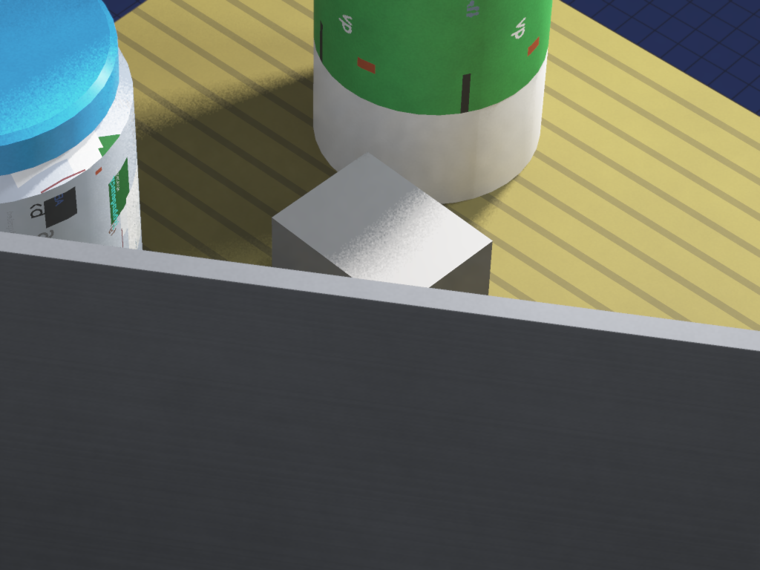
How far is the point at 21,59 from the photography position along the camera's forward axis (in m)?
0.754

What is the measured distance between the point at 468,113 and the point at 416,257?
63 millimetres

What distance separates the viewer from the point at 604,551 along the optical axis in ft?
2.020

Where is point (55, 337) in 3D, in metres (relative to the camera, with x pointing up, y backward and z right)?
(-0.011, -0.592, -0.070)

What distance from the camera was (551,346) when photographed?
0.569 metres

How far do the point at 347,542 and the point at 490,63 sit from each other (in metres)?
0.265

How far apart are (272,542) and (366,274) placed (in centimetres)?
20.1

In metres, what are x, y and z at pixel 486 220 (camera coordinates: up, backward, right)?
(0.021, -0.891, 0.034)

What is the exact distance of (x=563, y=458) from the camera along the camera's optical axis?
0.595m

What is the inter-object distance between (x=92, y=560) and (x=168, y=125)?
29.4 cm

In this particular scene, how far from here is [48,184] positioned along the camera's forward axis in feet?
2.455

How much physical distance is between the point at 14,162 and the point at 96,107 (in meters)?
0.028

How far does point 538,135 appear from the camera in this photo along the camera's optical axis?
91.3cm

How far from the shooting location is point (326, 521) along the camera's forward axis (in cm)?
62.4

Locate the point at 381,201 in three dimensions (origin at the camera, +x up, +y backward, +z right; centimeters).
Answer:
(2.6, -84.4, 0.1)

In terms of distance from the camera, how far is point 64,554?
64.9cm

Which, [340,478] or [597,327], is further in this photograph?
[340,478]

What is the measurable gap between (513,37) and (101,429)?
0.935 ft

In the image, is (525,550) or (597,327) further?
(525,550)

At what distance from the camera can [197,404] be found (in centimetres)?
60.1
